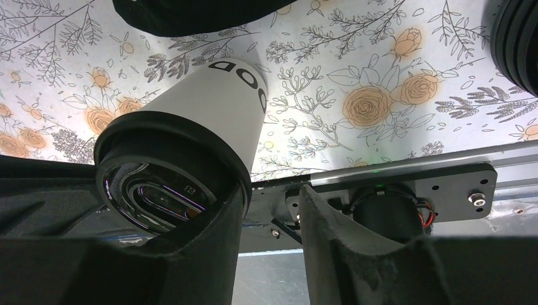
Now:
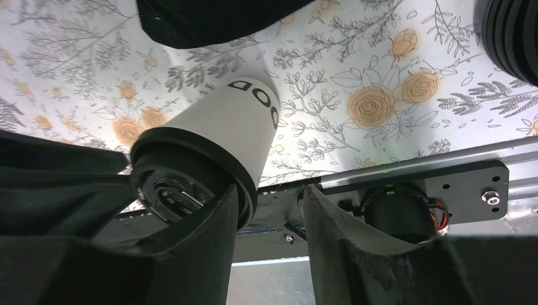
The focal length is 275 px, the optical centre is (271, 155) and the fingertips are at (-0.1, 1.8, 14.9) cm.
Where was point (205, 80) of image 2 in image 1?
[189, 71]
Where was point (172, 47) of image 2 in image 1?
[152, 33]
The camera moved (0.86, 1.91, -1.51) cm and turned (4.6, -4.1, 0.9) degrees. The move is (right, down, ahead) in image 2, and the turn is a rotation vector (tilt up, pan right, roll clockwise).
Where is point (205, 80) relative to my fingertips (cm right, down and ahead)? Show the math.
Match in image 1: (189, 71)
Lens distortion: small
Corrected for the turn = (189, 71) rotated by (-4.6, 4.1, -0.9) degrees = (210, 97)
Disparity in y = 97 - 80 = 17 px
Pixels from centre = 97 - 155 = -58 px
Depth = (focal length × move down - pixels from centre × move ahead) / disparity = (275 × 1.91 - (-58) × (-1.51)) / 17 = (525.25 - 87.58) / 17 = 437.67 / 17 = 25.7 cm
Right of the camera = (x - centre x) × depth / focal length = (205 - 271) × 25.7 / 275 = -6.2 cm
Down from the camera = (y - centre y) × depth / focal length = (80 - 155) × 25.7 / 275 = -7.0 cm
Offset = (right, down, depth) - fingertips = (-6.2, -7.0, 25.7) - (-0.1, 1.8, 14.9) = (-6.1, -8.8, 10.8) cm
Would the fingertips close on that exact spot? no
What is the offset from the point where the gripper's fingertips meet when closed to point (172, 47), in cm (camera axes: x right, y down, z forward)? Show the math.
Match in image 1: (152, 33)
Lens distortion: small
Corrected for the turn = (152, 33) rotated by (-4.6, 4.1, -0.9) degrees = (176, 63)
Disparity in y = 63 - 47 = 16 px
Pixels from centre = 63 - 155 = -92 px
Depth = (focal length × move down - pixels from centre × move ahead) / disparity = (275 × 1.91 - (-92) × (-1.51)) / 16 = (525.25 - 138.92) / 16 = 386.33 / 16 = 24.1 cm
Right of the camera = (x - centre x) × depth / focal length = (172 - 271) × 24.1 / 275 = -8.7 cm
Down from the camera = (y - centre y) × depth / focal length = (47 - 155) × 24.1 / 275 = -9.5 cm
Offset = (right, down, depth) - fingertips = (-8.7, -9.5, 24.1) - (-0.1, 1.8, 14.9) = (-8.6, -11.3, 9.2) cm
Would the fingertips close on that exact spot? no
